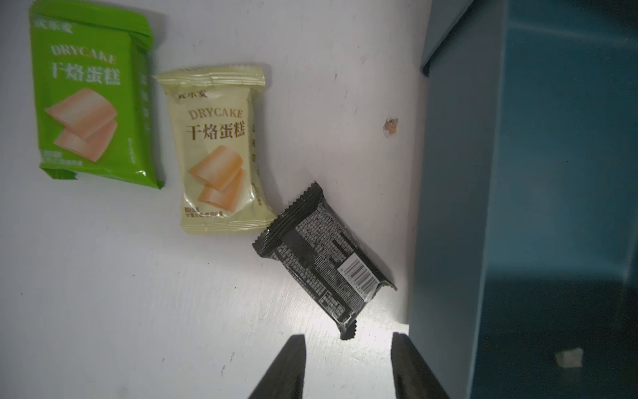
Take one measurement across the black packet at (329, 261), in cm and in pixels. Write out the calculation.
Actual span: about 7.9 cm
Endpoints: (282, 213), (369, 301)
Apparent span = sqrt((369 - 282)^2 + (301 - 213)^2) = 124 px
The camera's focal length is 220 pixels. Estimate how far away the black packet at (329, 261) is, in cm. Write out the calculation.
Depth = focal length * actual span / apparent span = 220 * 7.9 / 124 = 14.0 cm
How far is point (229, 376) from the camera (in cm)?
15.3
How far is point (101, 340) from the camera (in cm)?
14.2
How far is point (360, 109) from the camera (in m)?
0.147
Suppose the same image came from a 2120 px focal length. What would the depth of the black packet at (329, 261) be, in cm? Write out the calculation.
Depth = focal length * actual span / apparent span = 2120 * 7.9 / 124 = 135.1 cm
